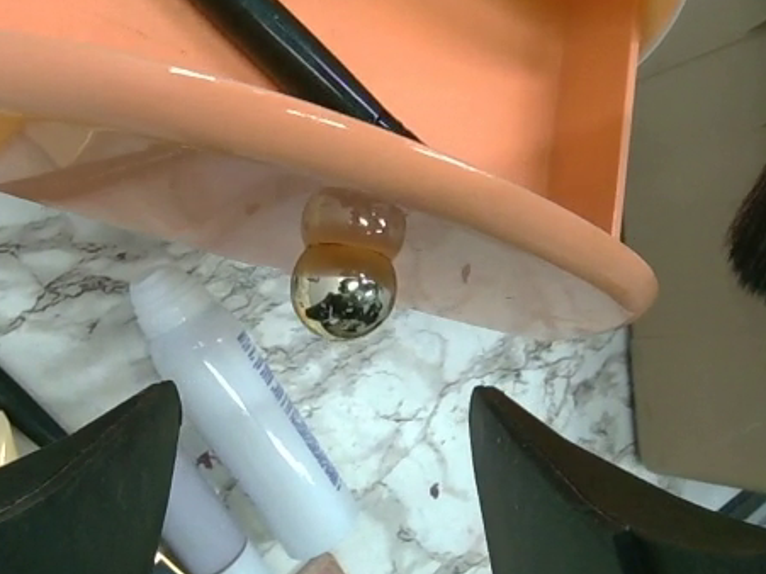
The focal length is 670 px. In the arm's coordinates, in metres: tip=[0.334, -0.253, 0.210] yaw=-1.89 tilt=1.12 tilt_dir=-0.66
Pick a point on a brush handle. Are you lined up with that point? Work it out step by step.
Brush handle: pixel (264, 28)
Where the gripper would land if lowered vertically: (104, 405)
Offset right in the image ≈ -0.016 m (measured in the arm's xy plane; from this camera angle, the point appears right of the landing spot)
Offset up in the image ≈ 0.085 m
Image right, in the arm's axes = (cos(yaw), sin(yaw)) = (cos(-1.89), sin(-1.89)) = (-0.314, -0.949)
Image up, in the arm's axes = (-sin(yaw), cos(yaw)) = (0.949, -0.314)
Move = offset right * image right + offset up * image up = -0.016 * (-0.314, -0.949) + 0.085 * (0.949, -0.314) = (0.086, -0.012) m
Target = tip + move = (0.334, -0.253) + (0.086, -0.012) = (0.420, -0.265) m
Length of the move = sqrt(0.086^2 + (-0.012)^2) = 0.087 m
Lined up (within 0.02 m)? 0.087 >= 0.02, so no
